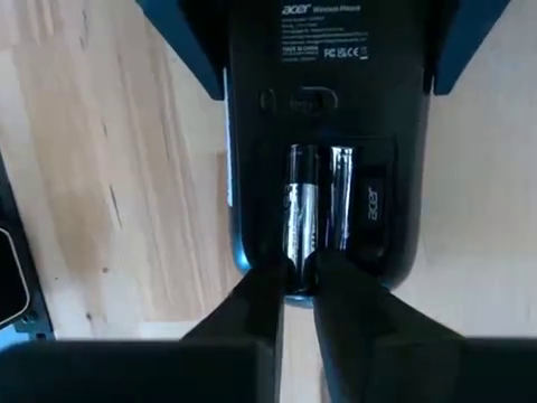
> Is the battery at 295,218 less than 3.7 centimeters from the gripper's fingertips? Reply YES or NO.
YES
